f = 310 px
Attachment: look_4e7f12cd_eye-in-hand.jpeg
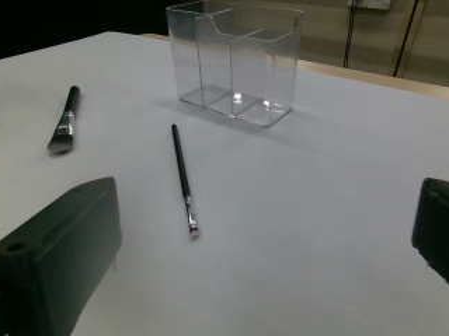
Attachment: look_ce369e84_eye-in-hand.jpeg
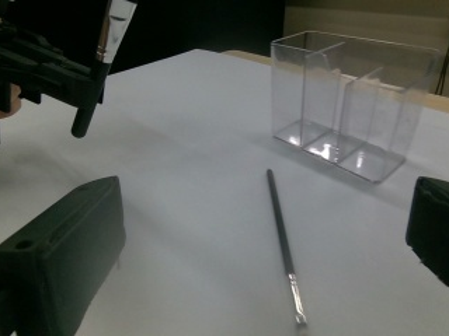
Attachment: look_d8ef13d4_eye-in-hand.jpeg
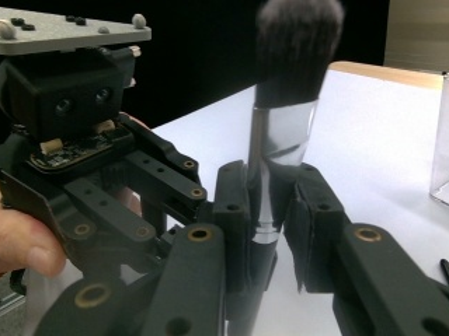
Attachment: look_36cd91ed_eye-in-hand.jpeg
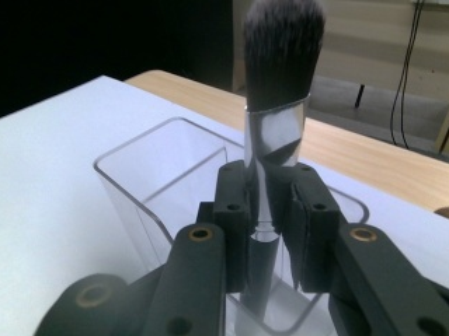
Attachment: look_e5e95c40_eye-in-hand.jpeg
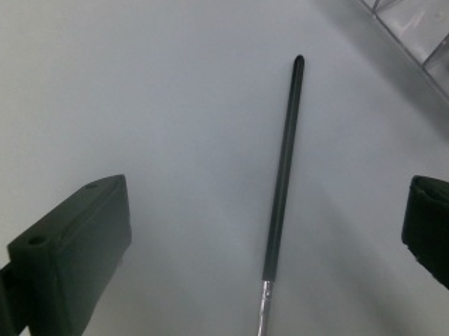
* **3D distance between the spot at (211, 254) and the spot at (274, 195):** 4.1 cm
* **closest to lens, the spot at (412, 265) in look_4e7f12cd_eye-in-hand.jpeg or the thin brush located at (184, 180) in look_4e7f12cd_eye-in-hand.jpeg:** the spot at (412, 265) in look_4e7f12cd_eye-in-hand.jpeg
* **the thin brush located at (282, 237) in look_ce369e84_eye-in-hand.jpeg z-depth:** 21.6 cm
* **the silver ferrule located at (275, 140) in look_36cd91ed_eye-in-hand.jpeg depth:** 7.5 cm
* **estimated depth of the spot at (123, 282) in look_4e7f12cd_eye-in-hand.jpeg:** 17.4 cm
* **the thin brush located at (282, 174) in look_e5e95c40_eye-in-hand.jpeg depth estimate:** 14.5 cm
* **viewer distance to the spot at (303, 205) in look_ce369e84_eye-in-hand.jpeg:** 24.4 cm
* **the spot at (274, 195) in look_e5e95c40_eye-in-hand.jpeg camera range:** 14.6 cm
